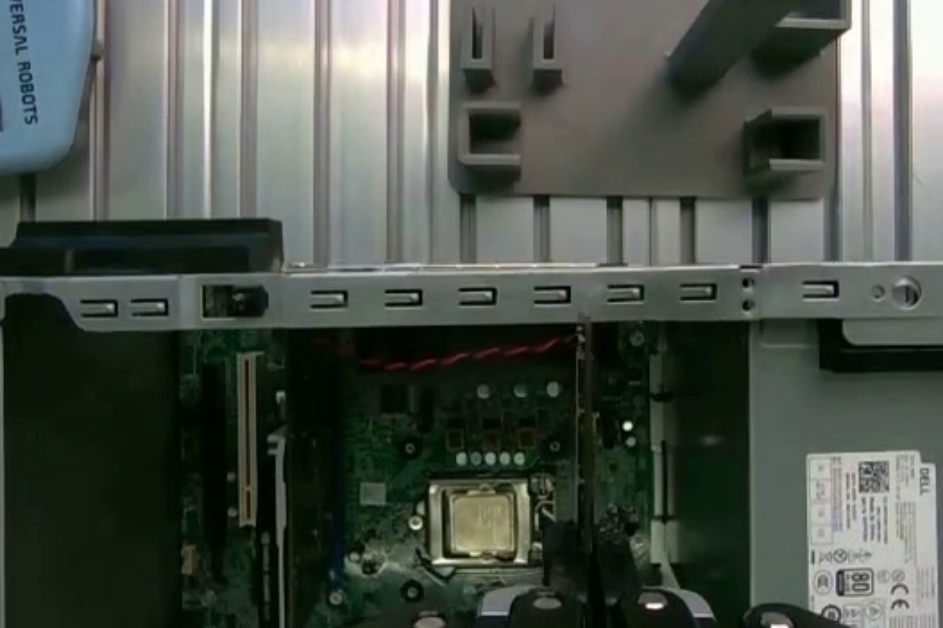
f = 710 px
Camera distance of the processor socket? Round it.
36 cm
I'd like to know the width of the processor socket. Round it.
5 cm
